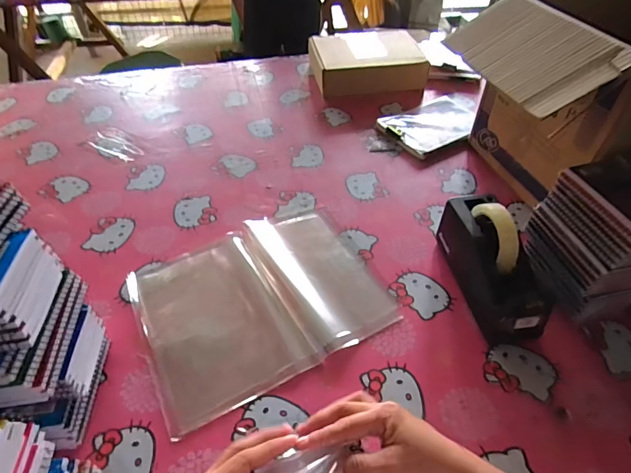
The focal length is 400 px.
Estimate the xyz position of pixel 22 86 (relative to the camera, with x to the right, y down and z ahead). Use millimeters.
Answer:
(-765, -392, 1050)

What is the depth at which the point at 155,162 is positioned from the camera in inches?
32.36

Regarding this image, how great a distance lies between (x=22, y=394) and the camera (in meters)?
0.36

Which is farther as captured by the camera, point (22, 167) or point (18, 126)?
point (18, 126)

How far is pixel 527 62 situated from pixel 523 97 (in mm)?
72

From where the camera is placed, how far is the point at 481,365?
1.736 ft

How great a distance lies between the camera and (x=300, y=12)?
1.79 meters

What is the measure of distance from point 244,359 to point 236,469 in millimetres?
226

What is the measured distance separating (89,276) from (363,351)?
43.2 cm

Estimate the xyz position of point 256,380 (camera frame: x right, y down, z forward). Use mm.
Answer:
(-76, 184, 516)

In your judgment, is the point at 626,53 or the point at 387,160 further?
the point at 387,160

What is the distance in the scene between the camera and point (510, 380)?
0.52 meters

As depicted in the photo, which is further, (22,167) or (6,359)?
(22,167)

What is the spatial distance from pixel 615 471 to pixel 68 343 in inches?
23.64

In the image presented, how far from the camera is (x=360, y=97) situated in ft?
3.30

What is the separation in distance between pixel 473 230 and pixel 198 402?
1.404ft

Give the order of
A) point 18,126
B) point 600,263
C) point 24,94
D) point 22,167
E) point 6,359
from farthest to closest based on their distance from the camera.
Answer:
1. point 24,94
2. point 18,126
3. point 22,167
4. point 600,263
5. point 6,359

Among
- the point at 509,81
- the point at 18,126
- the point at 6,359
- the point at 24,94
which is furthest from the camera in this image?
the point at 24,94

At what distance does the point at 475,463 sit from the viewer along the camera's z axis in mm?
313

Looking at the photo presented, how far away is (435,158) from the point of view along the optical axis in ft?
2.75

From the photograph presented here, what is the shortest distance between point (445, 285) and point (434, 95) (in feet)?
2.10

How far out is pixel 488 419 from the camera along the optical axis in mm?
487

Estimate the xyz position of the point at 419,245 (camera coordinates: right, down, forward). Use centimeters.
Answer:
(17.3, 1.5, 67.4)
